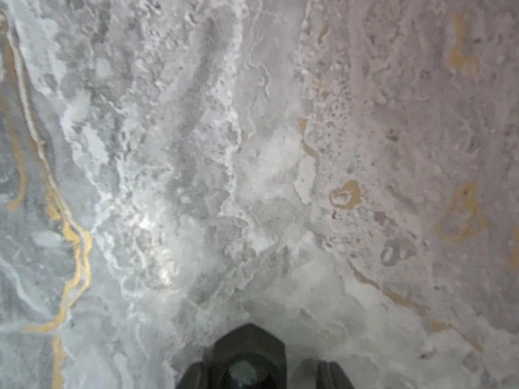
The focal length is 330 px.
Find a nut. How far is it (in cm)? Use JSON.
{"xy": [248, 354], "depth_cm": 8.8}
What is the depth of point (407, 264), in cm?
9.3
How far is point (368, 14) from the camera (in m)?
0.085
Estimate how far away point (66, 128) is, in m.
0.088
